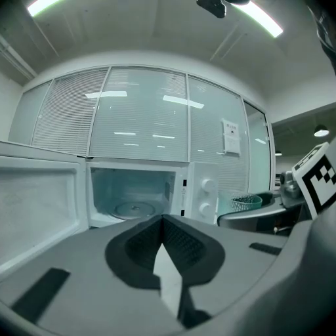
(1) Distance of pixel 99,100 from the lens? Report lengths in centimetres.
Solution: 86 cm.
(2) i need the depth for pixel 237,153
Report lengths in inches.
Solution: 50 in.
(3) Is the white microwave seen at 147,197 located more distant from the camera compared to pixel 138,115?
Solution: No.
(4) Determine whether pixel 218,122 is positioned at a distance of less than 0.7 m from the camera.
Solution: No.
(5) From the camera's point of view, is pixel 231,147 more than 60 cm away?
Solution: Yes.
